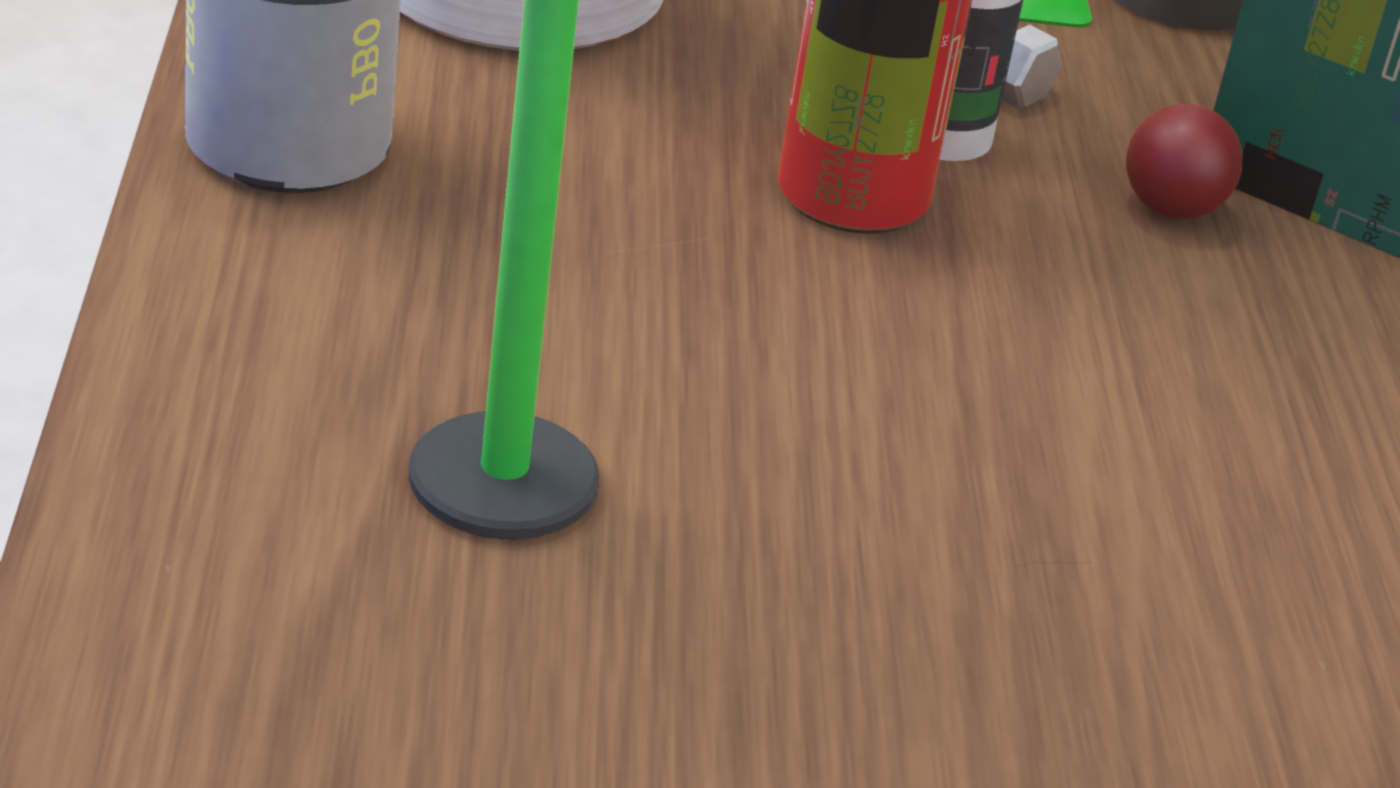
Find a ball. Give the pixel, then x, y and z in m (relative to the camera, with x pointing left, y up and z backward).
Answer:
(1184, 161), at (-0.204, 0.098, -1.097)

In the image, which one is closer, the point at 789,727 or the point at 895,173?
the point at 789,727

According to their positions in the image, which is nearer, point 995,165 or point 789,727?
point 789,727

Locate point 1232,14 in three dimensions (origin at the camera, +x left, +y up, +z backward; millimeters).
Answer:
(-261, 186, -1276)

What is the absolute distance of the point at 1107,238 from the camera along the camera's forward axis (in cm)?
111.0

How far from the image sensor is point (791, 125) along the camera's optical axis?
3.548 ft

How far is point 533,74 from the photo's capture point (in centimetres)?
81.9

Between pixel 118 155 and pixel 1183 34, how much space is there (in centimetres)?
158.9

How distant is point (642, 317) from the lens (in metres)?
1.018

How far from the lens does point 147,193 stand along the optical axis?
1.046m

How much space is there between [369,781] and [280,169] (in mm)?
332

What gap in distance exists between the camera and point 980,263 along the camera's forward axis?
1081mm

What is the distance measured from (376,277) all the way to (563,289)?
7.3 centimetres

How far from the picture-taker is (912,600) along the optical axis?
2.948ft

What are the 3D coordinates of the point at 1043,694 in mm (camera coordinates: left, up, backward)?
(-115, -100, -868)

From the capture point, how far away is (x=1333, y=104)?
3.645ft

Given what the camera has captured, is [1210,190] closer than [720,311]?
No

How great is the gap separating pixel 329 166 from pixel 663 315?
5.96 inches
